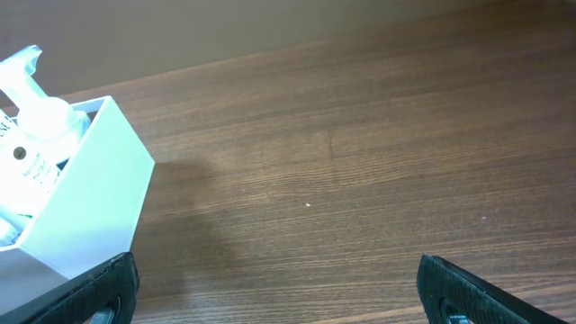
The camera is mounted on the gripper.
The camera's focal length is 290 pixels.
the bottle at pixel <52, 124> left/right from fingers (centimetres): left: 20.7
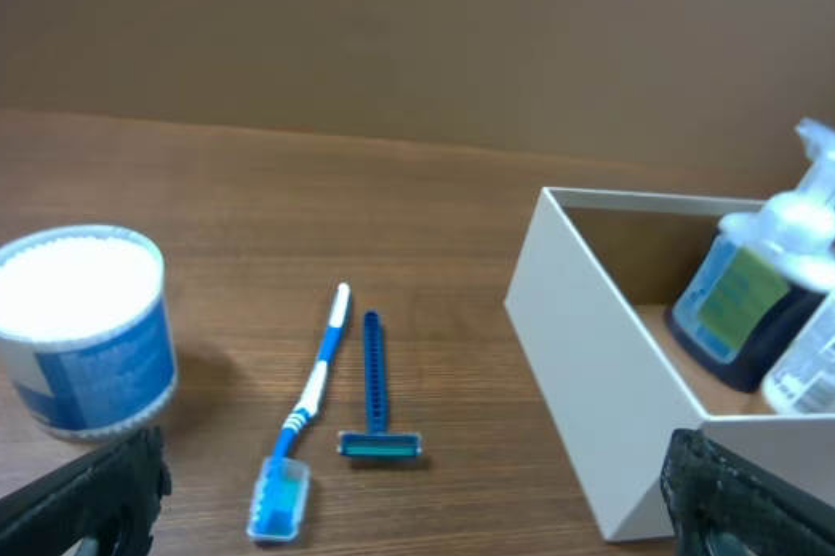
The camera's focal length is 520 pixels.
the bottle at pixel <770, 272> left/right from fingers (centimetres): right: 22.0
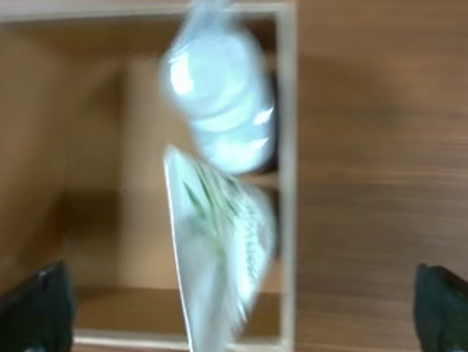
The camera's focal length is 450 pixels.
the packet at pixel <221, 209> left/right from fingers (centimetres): left: 1.4
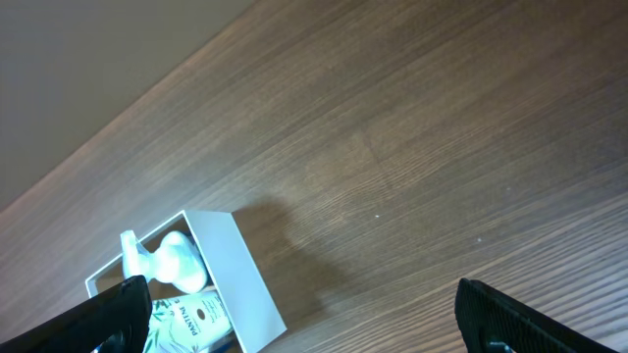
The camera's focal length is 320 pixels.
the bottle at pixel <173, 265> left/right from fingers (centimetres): left: 15.5
